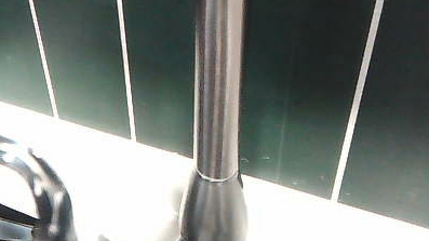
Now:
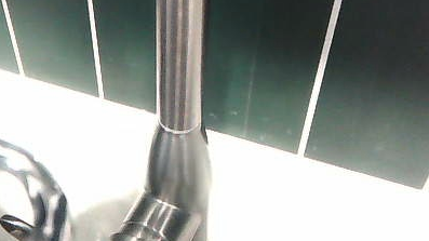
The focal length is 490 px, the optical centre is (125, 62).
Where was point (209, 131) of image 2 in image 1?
[243, 176]
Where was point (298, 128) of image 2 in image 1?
[331, 174]
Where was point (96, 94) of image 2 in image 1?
[129, 137]
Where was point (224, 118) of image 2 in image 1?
[256, 162]
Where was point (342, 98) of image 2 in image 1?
[375, 145]
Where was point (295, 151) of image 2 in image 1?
[328, 197]
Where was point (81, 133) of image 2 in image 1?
[113, 175]
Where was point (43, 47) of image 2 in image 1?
[78, 91]
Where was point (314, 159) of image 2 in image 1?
[348, 205]
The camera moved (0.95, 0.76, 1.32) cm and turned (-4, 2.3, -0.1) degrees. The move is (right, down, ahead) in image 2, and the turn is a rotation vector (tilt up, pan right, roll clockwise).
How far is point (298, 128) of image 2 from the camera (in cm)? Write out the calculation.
Same point in image 1: (331, 174)
Lens distortion: small
Corrected for the turn = (331, 174) rotated by (4, -2.3, 0.1) degrees = (306, 137)
Parallax in y = 137 - 128 = 9 px, too small to triangulate
Estimated depth ≈ 32.7 cm
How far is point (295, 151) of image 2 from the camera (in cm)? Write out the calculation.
Same point in image 1: (328, 197)
Lens distortion: small
Corrected for the turn = (328, 197) rotated by (4, -2.3, 0.1) degrees = (302, 159)
Parallax in y = 159 - 151 = 8 px, too small to triangulate
Estimated depth ≈ 34.2 cm
